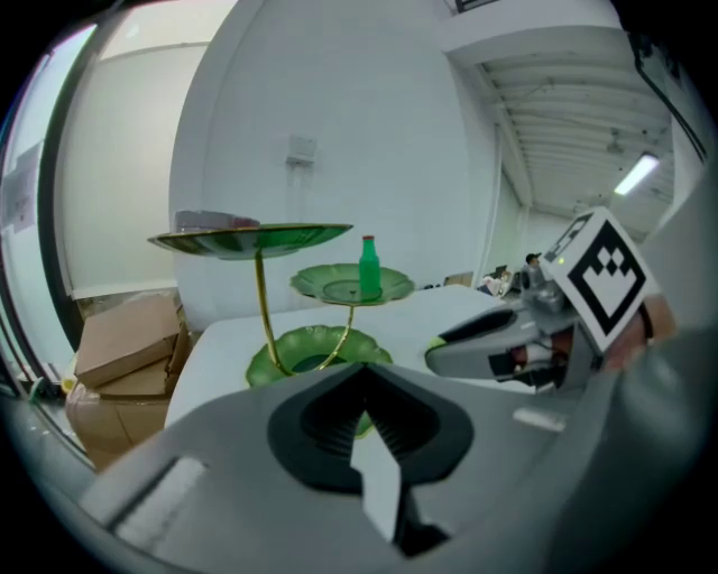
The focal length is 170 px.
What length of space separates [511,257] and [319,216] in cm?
514.1

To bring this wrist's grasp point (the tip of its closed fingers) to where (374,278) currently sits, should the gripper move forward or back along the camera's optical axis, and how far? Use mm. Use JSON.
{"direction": "forward", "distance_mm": 171}

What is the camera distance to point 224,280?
42.3 cm

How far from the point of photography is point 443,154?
2.598 ft

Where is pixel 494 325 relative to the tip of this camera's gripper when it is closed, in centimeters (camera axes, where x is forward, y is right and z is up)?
(3.5, 13.1, 0.6)

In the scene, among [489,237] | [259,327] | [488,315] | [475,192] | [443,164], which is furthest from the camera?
[489,237]

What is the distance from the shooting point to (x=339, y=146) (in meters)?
0.492

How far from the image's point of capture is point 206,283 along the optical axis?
1.271ft

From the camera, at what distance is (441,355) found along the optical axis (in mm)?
132

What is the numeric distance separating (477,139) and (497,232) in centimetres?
198.0

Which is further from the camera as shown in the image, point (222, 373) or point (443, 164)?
point (443, 164)

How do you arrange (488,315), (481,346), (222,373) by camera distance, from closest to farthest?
(481,346), (488,315), (222,373)

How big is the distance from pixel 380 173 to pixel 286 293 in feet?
1.935

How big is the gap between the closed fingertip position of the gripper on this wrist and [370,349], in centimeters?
22.6

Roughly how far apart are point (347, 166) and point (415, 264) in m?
0.606

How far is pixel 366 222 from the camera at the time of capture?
25.69 inches

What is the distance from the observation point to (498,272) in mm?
3068

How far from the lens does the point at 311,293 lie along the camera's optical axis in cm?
22.6

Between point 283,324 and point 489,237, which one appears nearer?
point 283,324

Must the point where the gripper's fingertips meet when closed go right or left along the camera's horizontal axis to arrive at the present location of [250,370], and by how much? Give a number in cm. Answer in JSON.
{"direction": "left", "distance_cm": 18.5}

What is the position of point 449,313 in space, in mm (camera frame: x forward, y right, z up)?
(567, 323, -122)

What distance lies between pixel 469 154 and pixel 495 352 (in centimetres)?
149.3

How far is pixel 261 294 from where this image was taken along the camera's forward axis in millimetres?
149

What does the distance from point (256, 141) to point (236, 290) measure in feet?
1.463

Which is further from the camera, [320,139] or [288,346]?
[320,139]

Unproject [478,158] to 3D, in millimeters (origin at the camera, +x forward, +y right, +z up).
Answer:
(1053, 983, 1014)

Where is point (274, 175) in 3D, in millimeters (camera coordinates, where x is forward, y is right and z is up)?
(419, -253, 308)
